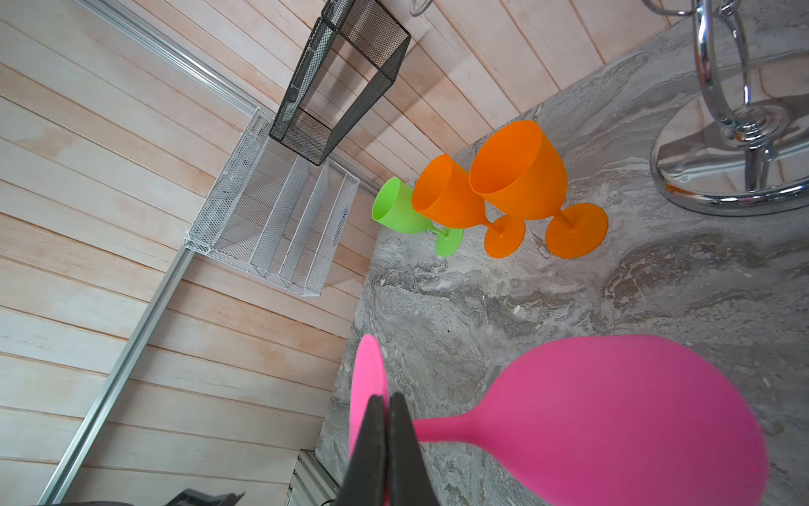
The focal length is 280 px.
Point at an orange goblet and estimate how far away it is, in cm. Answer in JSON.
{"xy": [445, 199], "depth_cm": 36.8}
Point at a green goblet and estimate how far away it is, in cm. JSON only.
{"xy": [394, 213], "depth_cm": 48.3}
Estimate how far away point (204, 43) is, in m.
0.658
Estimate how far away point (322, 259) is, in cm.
71.5
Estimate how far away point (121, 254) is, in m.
0.594
